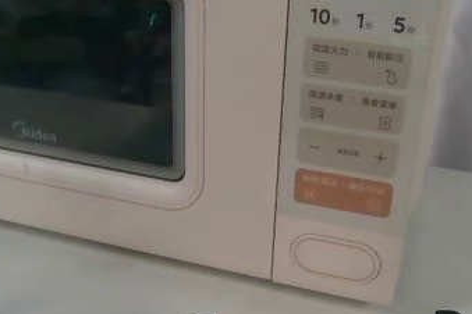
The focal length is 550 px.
The button at (x=329, y=256) length?
A. 0.090 meters B. 0.058 meters
Answer: B
